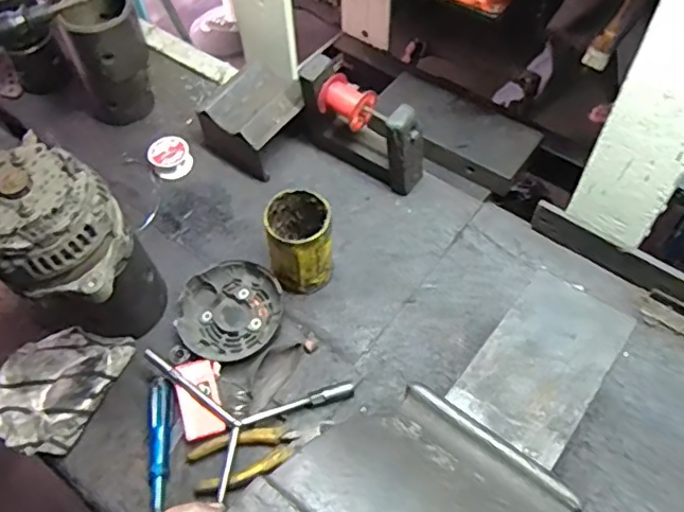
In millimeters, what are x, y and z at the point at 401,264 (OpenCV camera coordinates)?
(76, 11, 786)

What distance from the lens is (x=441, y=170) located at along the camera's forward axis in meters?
1.108

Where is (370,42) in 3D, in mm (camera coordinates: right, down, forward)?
(65, -488, 1396)

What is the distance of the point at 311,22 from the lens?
224.7cm

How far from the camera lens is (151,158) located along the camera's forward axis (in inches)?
34.13

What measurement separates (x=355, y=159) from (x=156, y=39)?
434 millimetres

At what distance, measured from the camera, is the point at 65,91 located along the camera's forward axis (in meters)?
0.991

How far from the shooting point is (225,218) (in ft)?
2.733

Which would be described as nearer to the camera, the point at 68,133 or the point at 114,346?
the point at 114,346

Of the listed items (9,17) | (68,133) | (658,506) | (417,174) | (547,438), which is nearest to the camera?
(547,438)

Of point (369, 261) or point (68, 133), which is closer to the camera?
point (369, 261)

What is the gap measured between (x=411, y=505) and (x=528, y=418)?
0.172 m

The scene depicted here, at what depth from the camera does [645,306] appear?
2.394ft

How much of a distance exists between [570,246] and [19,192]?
624 millimetres

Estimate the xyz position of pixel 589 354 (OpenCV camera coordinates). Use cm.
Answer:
(21.9, 8.7, 54.5)

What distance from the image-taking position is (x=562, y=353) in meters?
0.545

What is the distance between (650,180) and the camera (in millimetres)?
783

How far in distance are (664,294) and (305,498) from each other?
1.791 feet

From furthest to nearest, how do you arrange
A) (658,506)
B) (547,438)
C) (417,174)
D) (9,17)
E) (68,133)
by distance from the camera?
(68,133)
(417,174)
(9,17)
(658,506)
(547,438)

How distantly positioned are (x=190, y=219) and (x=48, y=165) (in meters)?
0.280

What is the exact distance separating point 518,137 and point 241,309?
62.6cm

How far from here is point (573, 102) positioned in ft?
5.826

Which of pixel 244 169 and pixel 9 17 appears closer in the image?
pixel 9 17
